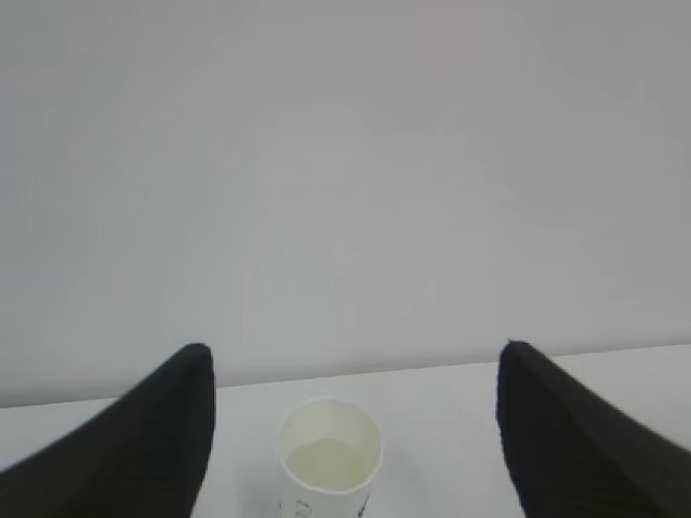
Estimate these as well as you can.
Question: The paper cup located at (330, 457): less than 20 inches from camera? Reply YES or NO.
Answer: YES.

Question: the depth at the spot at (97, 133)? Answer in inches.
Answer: ~17 inches.

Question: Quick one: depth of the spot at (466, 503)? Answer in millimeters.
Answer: ~471 millimeters.

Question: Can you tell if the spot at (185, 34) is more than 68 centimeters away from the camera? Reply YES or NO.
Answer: NO.

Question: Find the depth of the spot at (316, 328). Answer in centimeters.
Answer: ~60 centimeters.

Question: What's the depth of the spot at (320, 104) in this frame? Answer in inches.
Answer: ~18 inches.

